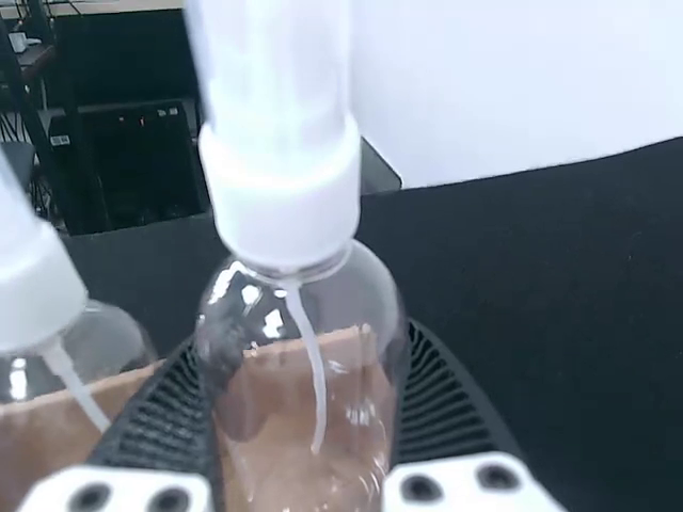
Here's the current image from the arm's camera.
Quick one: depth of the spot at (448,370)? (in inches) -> 4.0 in, roughly.
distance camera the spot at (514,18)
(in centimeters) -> Estimated at 66.2 cm.
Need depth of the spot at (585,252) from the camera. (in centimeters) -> Depth: 29.3 cm.
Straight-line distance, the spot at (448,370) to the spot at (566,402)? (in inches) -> About 5.4 in, straight-line.
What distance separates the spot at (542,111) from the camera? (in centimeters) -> That's 64.2 cm.
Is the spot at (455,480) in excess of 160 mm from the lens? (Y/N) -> N
